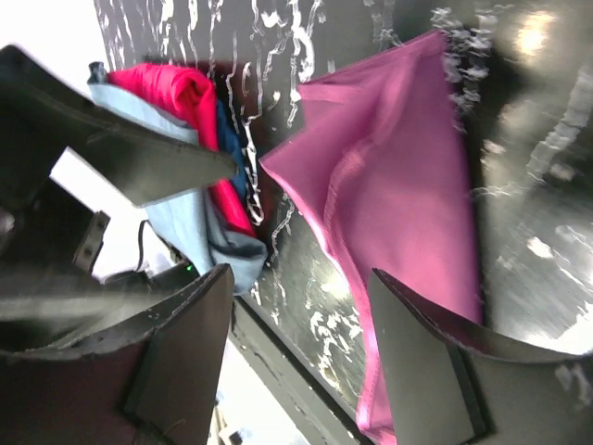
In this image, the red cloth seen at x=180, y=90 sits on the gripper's left.
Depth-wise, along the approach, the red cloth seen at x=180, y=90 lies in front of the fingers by 0.196m.
